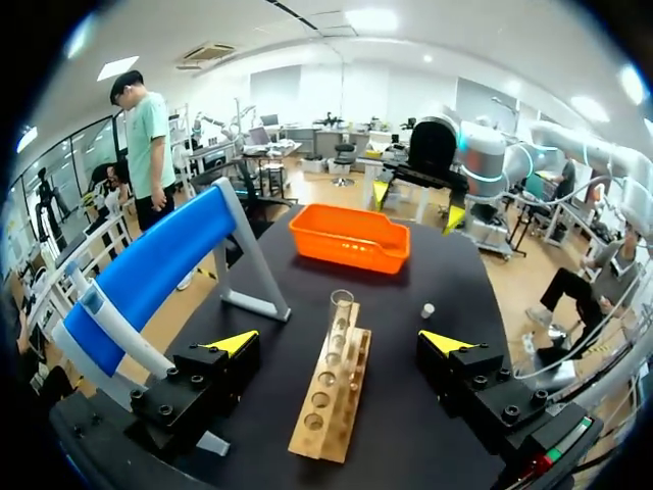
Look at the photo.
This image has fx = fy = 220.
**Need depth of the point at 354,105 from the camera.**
4.13 metres

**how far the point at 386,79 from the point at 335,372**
5.36 metres

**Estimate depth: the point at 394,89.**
3.65 metres

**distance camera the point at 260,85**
4.19 metres

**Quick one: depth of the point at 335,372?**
0.25 metres

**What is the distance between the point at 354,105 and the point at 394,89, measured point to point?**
1.02 metres

